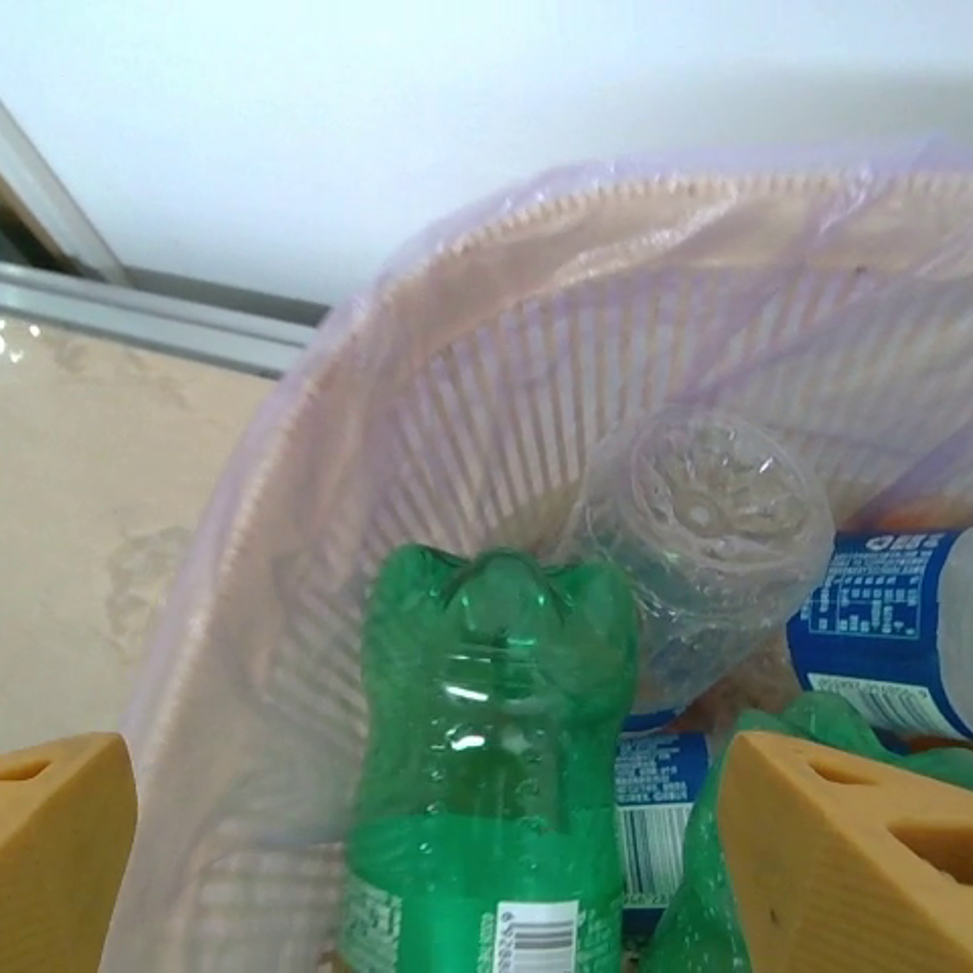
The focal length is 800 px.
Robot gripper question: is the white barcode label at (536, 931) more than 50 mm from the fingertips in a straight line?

yes

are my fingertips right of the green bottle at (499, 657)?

no

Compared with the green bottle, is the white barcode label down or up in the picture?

down

